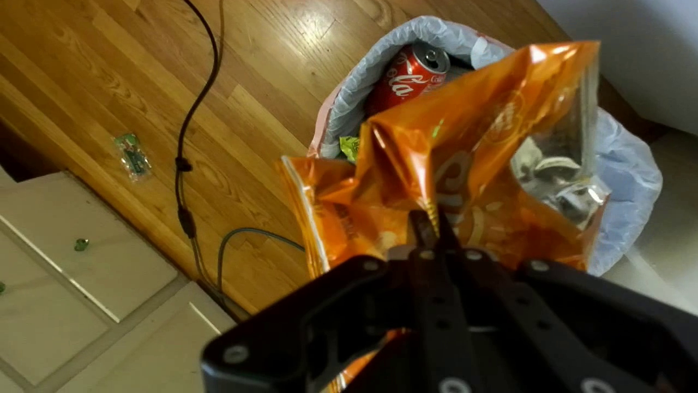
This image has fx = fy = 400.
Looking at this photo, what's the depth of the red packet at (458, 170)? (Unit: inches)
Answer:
6.0 inches
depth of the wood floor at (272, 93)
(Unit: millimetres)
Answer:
1019 millimetres
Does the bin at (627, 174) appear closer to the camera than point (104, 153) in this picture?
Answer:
Yes
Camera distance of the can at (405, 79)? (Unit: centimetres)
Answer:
48.0 centimetres
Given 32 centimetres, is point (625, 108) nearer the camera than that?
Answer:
No
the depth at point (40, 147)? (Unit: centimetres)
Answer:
125.6 centimetres
